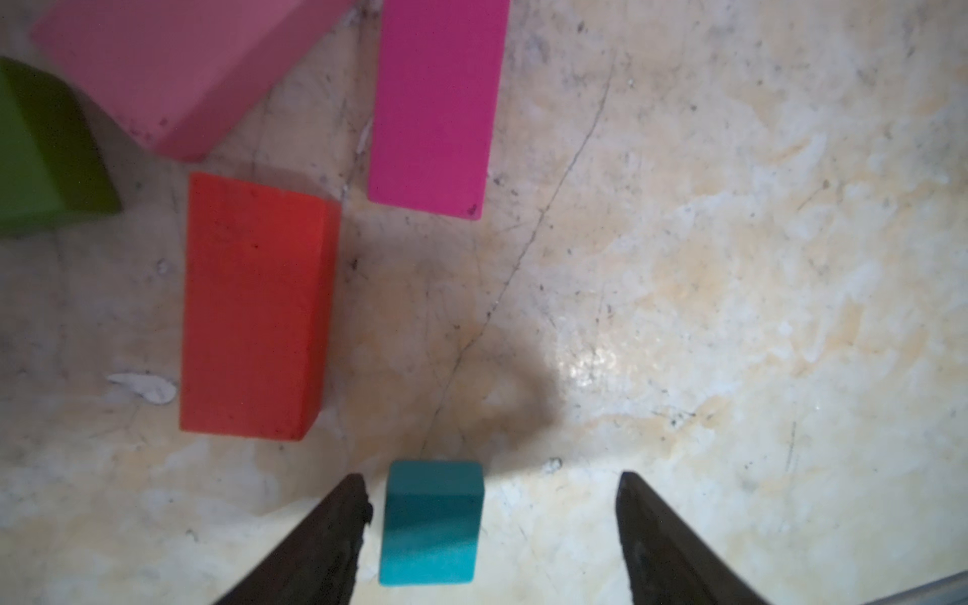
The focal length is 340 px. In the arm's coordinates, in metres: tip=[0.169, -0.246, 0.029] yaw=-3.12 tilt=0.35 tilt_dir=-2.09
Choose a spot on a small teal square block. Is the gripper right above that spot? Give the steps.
Small teal square block: at (430, 524)
Going straight down, the gripper lands at: (476, 445)
Error right in the image ≈ -0.016 m
Error up in the image ≈ -0.014 m
Image right, in the arm's axes = (cos(yaw), sin(yaw)) = (cos(-3.12), sin(-3.12)) = (-1.000, -0.022)
Image up, in the arm's axes = (-sin(yaw), cos(yaw)) = (0.022, -1.000)
Move = error right · image right + error up · image up = -0.016 · (-1.000, -0.022) + (-0.014) · (0.022, -1.000) = (0.016, 0.014) m
Target = tip + move = (0.169, -0.246) + (0.016, 0.014) = (0.185, -0.232) m
Distance to move = √(0.016² + 0.014²) = 0.021 m
Lined up (within 0.02 m)? 0.021 ≥ 0.02, so no
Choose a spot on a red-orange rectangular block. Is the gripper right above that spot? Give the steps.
Red-orange rectangular block: at (257, 309)
Going straight down, the gripper lands at: (476, 445)
Error right in the image ≈ -0.056 m
Error up in the image ≈ 0.050 m
Image right, in the arm's axes = (cos(yaw), sin(yaw)) = (cos(-3.12), sin(-3.12)) = (-1.000, -0.022)
Image up, in the arm's axes = (-sin(yaw), cos(yaw)) = (0.022, -1.000)
Move = error right · image right + error up · image up = -0.056 · (-1.000, -0.022) + 0.050 · (0.022, -1.000) = (0.057, -0.049) m
Target = tip + move = (0.169, -0.246) + (0.057, -0.049) = (0.226, -0.295) m
Distance to move = √(0.057² + (-0.049)²) = 0.075 m
Lined up (within 0.02 m)? 0.075 ≥ 0.02, so no
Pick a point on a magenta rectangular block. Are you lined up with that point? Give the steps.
Magenta rectangular block: at (434, 105)
Going straight down, the gripper lands at: (476, 445)
Error right in the image ≈ -0.012 m
Error up in the image ≈ 0.095 m
Image right, in the arm's axes = (cos(yaw), sin(yaw)) = (cos(-3.12), sin(-3.12)) = (-1.000, -0.022)
Image up, in the arm's axes = (-sin(yaw), cos(yaw)) = (0.022, -1.000)
Move = error right · image right + error up · image up = -0.012 · (-1.000, -0.022) + 0.095 · (0.022, -1.000) = (0.014, -0.095) m
Target = tip + move = (0.169, -0.246) + (0.014, -0.095) = (0.183, -0.341) m
Distance to move = √(0.014² + (-0.095)²) = 0.096 m
Lined up (within 0.02 m)? 0.096 ≥ 0.02, so no
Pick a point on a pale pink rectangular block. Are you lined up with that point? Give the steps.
Pale pink rectangular block: at (172, 67)
Going straight down, the gripper lands at: (476, 445)
Error right in the image ≈ -0.066 m
Error up in the image ≈ 0.098 m
Image right, in the arm's axes = (cos(yaw), sin(yaw)) = (cos(-3.12), sin(-3.12)) = (-1.000, -0.022)
Image up, in the arm's axes = (-sin(yaw), cos(yaw)) = (0.022, -1.000)
Move = error right · image right + error up · image up = -0.066 · (-1.000, -0.022) + 0.098 · (0.022, -1.000) = (0.068, -0.097) m
Target = tip + move = (0.169, -0.246) + (0.068, -0.097) = (0.237, -0.343) m
Distance to move = √(0.068² + (-0.097)²) = 0.118 m
Lined up (within 0.02 m)? 0.118 ≥ 0.02, so no
